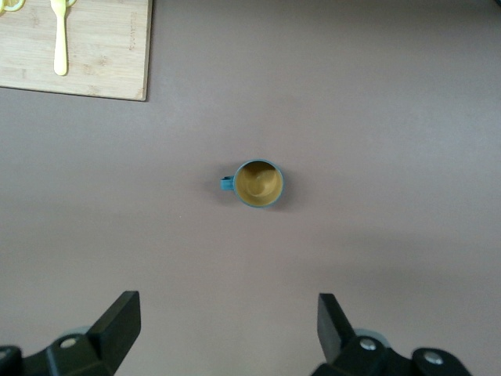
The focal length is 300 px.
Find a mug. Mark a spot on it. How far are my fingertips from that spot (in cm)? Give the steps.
Where the fingertips would meet: at (232, 299), depth ≈ 16.4 cm
Mug: at (256, 183), depth ≈ 60.2 cm
Forward = object depth − fingertip depth = 60.2 − 16.4 = 43.8 cm
Right of the fingertips ≈ 1.8 cm
Down from the fingertips ≈ -7.1 cm
Straight-line distance = √(forward² + right² + down²) = √(43.8² + 1.8² + (-7.1)²) = 44.4 cm
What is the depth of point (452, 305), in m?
0.61
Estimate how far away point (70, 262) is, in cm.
64.4
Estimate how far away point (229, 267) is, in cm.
62.8
